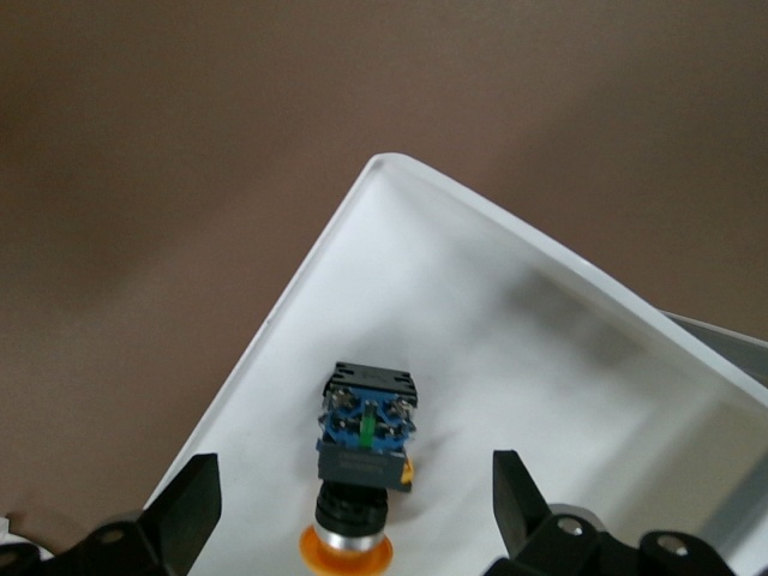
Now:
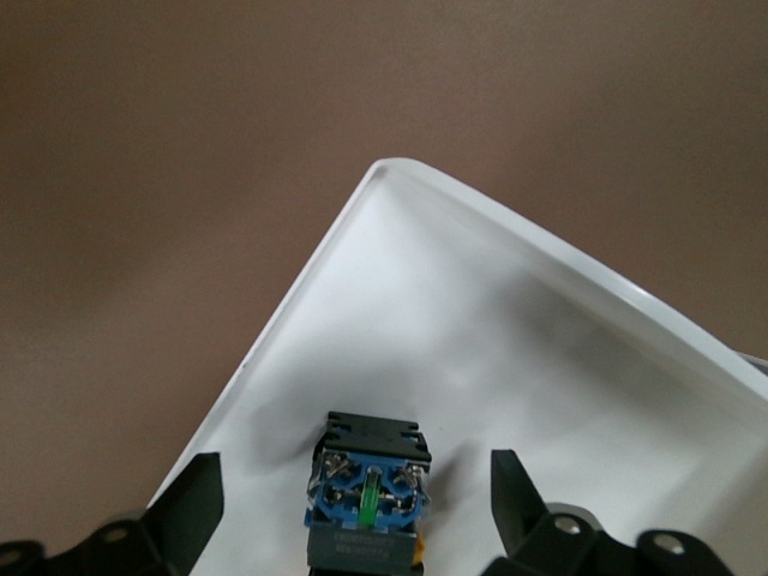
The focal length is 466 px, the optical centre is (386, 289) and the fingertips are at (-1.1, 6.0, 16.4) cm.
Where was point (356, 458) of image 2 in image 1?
[356, 392]
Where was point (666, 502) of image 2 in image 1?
[624, 444]
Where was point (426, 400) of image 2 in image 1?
[419, 355]
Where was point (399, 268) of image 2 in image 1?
[397, 249]
